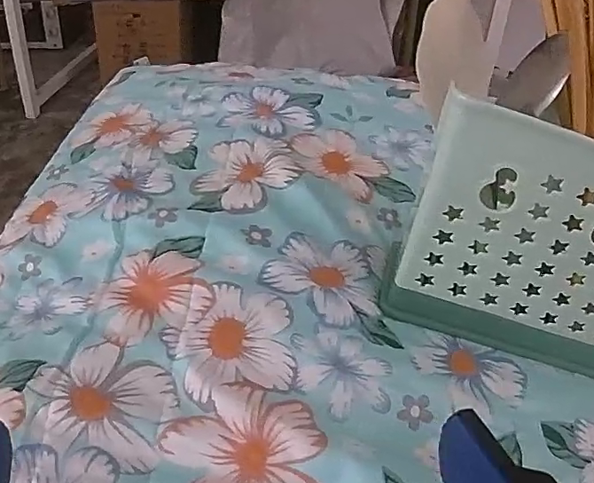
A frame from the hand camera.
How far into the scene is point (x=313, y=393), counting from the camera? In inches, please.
Estimated at 10 in.

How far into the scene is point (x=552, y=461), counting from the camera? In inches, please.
Estimated at 9 in.

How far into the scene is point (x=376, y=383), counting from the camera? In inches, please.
Estimated at 10 in.

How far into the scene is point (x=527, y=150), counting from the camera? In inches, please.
Estimated at 8 in.

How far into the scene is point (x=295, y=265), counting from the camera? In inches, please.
Estimated at 12 in.

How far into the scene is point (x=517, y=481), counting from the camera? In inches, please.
Estimated at 3 in.

